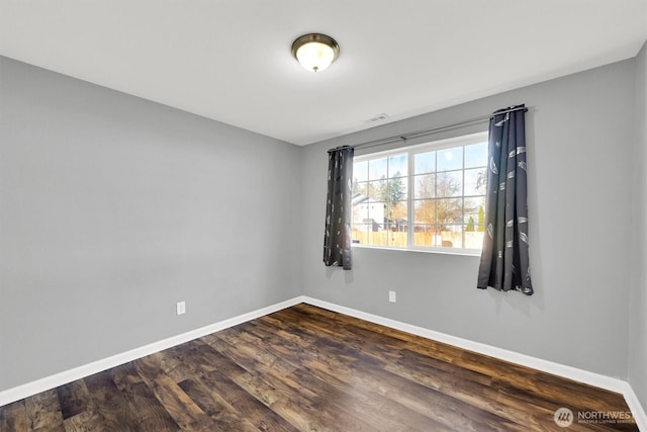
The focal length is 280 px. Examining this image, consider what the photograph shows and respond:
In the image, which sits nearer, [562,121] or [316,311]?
[562,121]

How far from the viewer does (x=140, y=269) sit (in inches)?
104

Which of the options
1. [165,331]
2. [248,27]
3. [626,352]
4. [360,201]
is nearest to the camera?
[248,27]

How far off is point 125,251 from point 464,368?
322cm

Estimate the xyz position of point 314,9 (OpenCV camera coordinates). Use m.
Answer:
(-0.05, -1.16, 1.55)

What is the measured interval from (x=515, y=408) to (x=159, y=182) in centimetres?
353

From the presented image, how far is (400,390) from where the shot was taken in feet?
6.94

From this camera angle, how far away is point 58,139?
221 centimetres

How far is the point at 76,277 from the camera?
228 cm

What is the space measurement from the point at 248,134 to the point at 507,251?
320 centimetres

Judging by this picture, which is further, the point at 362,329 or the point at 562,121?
the point at 362,329

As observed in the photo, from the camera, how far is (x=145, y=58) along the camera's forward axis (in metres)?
2.02

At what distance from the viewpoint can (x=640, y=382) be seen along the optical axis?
5.98 feet

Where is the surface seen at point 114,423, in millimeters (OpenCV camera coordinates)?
(-1354, 1344, 1784)

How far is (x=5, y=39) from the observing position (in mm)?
1810

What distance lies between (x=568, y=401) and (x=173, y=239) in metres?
3.62

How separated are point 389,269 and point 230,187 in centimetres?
219

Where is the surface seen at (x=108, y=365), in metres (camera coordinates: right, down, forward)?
(-1.89, 1.31, 2.41)

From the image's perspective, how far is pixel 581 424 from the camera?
176cm

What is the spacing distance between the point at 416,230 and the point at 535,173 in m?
1.24

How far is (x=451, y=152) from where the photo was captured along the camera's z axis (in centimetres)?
297

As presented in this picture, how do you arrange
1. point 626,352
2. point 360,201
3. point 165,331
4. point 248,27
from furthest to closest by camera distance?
point 360,201
point 165,331
point 626,352
point 248,27

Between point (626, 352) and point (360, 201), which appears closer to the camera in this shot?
point (626, 352)
